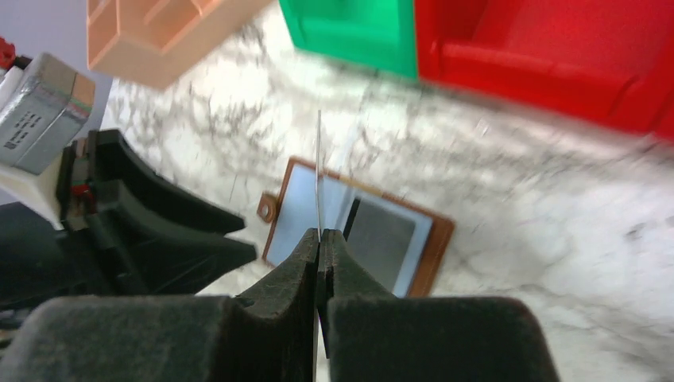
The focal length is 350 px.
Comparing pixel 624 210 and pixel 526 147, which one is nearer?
pixel 624 210

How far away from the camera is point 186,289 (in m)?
0.243

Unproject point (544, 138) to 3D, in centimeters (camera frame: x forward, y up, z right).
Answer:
(20.2, 3.3, 12.1)

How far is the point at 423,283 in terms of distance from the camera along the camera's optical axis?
0.765 ft

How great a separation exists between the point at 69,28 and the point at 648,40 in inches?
27.86

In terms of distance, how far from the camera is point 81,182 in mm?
178

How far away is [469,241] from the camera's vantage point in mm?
222

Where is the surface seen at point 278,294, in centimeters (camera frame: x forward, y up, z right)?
(7.9, -2.3, -1.4)

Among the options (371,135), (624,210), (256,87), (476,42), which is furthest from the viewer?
(256,87)

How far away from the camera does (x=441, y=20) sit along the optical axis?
189 mm

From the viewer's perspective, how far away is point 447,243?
9.05 inches

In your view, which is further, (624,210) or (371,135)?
(371,135)

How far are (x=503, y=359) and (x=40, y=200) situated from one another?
20.8 cm

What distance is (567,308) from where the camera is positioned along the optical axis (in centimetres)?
18.9

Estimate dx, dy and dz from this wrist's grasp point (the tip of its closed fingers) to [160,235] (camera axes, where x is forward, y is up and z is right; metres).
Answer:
(0.053, -0.007, -0.099)

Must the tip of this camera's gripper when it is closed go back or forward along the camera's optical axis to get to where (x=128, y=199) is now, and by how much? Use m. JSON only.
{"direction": "forward", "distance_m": 0.035}

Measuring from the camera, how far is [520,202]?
0.677 ft

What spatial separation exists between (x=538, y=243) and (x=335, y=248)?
0.473 ft

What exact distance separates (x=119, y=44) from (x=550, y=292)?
0.460 metres

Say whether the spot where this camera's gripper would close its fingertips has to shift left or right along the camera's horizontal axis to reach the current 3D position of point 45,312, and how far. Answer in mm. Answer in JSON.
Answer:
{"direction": "left", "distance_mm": 22}

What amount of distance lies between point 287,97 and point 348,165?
102 mm

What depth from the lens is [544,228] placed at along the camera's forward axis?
0.650 ft

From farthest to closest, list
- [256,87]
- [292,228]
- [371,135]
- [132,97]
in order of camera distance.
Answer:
[132,97] → [256,87] → [292,228] → [371,135]

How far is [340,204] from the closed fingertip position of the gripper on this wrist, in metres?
0.130

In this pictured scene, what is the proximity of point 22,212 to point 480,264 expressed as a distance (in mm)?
265

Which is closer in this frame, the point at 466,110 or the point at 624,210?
the point at 624,210

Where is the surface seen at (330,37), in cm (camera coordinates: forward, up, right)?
(25.0, 11.3, -0.7)
